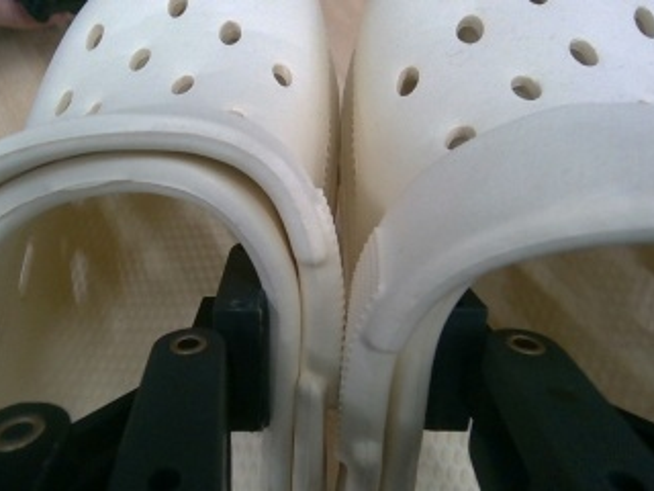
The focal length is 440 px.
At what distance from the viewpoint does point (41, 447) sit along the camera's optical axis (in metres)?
0.051

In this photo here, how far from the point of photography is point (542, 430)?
0.057 m

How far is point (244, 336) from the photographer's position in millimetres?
78

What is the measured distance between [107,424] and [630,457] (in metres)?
0.067

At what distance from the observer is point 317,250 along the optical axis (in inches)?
3.21

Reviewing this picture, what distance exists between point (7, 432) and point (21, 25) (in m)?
0.310

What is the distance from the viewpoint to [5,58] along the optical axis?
0.296 meters

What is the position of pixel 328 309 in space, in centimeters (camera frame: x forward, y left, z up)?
(8.4, 0.0, -1.2)

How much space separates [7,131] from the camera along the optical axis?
0.284 metres

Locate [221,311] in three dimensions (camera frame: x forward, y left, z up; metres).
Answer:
(0.076, 0.018, -0.012)

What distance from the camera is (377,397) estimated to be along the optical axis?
7.7cm

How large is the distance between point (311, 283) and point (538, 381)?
0.039 metres

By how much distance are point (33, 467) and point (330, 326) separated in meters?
0.051

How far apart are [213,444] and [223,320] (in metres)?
0.027

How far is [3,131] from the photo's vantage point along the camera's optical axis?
0.284 meters

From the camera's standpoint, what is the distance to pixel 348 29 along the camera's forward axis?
0.289 m

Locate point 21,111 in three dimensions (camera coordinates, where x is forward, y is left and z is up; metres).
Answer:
(0.287, 0.211, 0.093)
